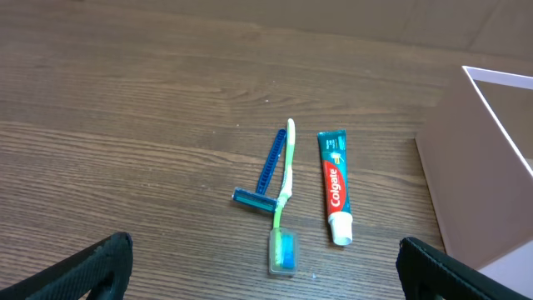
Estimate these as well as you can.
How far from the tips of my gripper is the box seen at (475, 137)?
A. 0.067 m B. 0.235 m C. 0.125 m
B.
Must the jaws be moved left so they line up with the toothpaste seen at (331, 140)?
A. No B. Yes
A.
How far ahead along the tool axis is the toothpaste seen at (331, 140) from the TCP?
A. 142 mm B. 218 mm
B.
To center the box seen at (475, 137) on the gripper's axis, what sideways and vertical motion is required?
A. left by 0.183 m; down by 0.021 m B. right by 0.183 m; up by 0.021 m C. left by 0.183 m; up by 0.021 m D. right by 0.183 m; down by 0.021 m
D.
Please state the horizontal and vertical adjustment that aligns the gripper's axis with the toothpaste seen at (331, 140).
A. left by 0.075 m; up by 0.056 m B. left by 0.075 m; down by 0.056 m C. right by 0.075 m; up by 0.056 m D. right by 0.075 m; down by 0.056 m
D.
